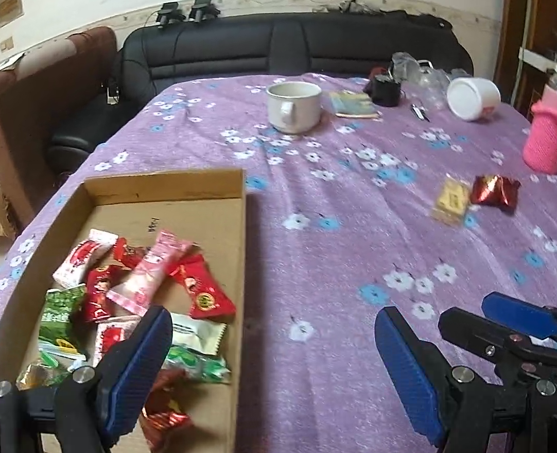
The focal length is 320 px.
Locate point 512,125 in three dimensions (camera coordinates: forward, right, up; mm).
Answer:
(510, 493, 211)

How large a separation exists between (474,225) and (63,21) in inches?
90.40

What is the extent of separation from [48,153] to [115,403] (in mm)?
1457

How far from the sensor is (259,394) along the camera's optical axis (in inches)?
7.52

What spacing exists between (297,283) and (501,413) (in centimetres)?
21.0

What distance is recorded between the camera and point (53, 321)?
190mm

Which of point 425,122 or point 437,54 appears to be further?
point 437,54

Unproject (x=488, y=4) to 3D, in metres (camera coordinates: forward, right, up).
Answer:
(1.179, 1.216, 1.269)

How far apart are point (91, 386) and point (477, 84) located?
0.666 m

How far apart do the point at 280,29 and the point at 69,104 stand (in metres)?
1.061

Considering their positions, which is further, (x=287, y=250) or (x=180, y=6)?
(x=180, y=6)

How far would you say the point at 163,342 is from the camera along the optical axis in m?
0.101

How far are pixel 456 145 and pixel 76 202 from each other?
54.6 centimetres

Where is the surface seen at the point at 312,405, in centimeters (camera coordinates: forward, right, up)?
(18.4, 2.2, -11.7)

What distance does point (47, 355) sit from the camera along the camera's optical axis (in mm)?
185

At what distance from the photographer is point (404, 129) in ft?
1.592

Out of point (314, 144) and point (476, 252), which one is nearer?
point (476, 252)

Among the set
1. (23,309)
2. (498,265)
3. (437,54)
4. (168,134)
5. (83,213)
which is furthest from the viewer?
(437,54)

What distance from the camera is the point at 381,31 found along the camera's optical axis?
125.6 cm

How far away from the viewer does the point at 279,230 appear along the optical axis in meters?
0.310

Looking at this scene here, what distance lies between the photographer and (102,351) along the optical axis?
0.193 m

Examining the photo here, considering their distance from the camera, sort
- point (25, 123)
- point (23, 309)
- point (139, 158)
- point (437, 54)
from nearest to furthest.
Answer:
point (23, 309) → point (139, 158) → point (25, 123) → point (437, 54)

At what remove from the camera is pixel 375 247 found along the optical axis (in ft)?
0.954
